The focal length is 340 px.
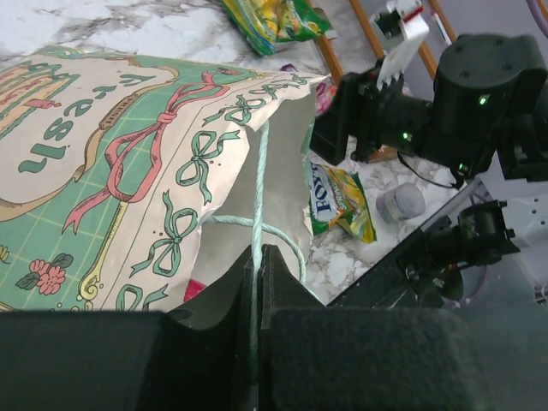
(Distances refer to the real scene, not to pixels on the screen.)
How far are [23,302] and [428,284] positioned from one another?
0.571 meters

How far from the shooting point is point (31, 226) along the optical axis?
5.89 inches

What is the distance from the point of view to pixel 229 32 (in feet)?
1.773

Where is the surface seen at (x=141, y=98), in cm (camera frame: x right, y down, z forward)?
(-7.1, -5.9, 17.5)

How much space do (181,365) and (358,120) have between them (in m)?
0.345

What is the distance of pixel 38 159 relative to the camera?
0.543 ft

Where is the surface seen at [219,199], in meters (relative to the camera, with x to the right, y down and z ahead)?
(-0.022, -0.004, 0.128)

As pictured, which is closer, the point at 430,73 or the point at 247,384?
the point at 247,384

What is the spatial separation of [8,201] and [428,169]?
710 mm

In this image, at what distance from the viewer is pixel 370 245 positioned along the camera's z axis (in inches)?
21.14

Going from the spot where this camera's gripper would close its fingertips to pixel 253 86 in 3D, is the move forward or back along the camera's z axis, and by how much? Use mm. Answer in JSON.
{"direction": "forward", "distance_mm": 20}

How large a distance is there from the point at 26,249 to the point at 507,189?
880mm

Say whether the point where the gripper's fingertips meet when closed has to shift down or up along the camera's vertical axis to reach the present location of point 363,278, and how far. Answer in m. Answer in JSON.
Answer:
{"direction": "down", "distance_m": 0.085}

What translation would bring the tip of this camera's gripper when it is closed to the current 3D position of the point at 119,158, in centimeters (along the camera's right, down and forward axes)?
(-6.5, -4.2, 0.3)

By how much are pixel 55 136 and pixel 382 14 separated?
0.935 ft

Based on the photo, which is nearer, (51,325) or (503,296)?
(51,325)

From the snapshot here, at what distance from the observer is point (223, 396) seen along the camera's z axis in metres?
0.061

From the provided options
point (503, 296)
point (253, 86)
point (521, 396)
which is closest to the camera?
point (253, 86)

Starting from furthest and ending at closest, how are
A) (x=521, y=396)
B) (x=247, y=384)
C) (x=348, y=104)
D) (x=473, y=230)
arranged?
(x=521, y=396)
(x=473, y=230)
(x=348, y=104)
(x=247, y=384)

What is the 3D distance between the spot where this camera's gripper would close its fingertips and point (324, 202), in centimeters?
31.2

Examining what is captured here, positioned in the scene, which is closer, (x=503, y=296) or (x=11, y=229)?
(x=11, y=229)

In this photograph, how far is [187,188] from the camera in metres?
0.134

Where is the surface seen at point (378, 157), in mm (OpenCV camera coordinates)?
(178, -93, 591)

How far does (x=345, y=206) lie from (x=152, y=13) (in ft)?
1.268

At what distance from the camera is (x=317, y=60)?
2.082 feet

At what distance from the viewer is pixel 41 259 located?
5.60 inches

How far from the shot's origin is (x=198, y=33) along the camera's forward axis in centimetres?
50.4
